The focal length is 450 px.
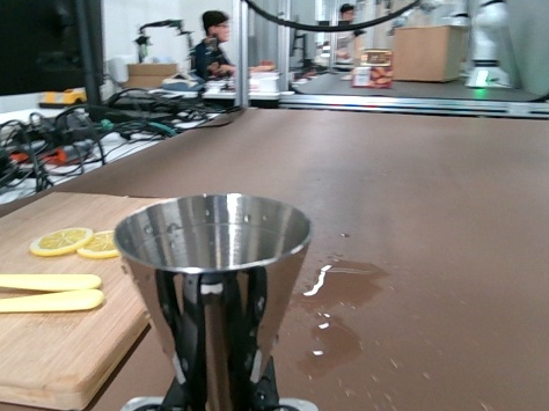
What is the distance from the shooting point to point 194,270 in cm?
8.7

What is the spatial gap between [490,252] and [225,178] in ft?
1.310

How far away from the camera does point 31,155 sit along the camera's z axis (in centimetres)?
75.3

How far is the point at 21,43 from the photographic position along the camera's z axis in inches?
36.59

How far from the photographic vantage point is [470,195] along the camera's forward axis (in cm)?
65.5

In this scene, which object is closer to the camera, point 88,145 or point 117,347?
point 117,347

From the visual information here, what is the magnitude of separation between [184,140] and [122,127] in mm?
168

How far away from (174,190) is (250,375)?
562mm

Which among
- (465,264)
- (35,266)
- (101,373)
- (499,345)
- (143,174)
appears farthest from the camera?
(143,174)

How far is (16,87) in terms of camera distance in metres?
0.932

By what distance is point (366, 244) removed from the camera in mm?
482

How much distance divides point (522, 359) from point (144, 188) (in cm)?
52.0

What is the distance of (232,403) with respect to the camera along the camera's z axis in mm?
109

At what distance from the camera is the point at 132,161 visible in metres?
0.814

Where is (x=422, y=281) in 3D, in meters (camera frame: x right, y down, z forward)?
(0.132, 0.069, 0.406)

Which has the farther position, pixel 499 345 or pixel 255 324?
pixel 499 345

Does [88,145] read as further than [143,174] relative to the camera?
Yes

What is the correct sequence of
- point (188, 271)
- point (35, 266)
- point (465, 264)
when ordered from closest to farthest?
point (188, 271)
point (35, 266)
point (465, 264)

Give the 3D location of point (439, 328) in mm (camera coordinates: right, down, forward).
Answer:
(124, 92, 340)

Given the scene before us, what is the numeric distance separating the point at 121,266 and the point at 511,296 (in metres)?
0.334

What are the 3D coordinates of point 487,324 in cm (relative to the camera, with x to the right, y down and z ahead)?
(16.1, 9.1, 34.5)

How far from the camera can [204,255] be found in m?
0.122

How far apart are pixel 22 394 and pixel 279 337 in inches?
6.54
